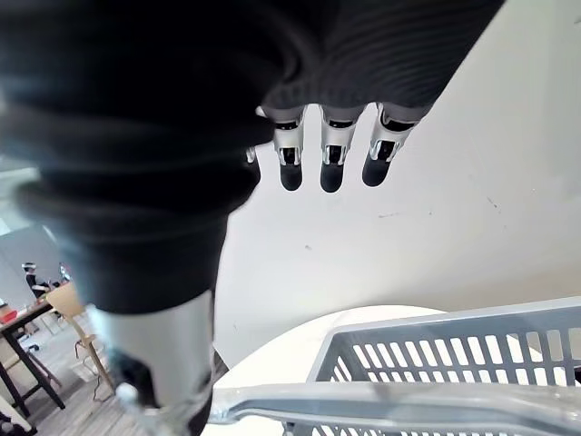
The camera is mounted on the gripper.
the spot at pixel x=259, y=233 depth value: 67.2 centimetres.
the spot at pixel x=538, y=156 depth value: 41.4 centimetres.
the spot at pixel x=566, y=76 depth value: 36.0 centimetres.
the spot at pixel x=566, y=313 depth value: 22.4 centimetres.
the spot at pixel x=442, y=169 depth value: 47.1 centimetres.
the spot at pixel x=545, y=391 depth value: 13.6 centimetres.
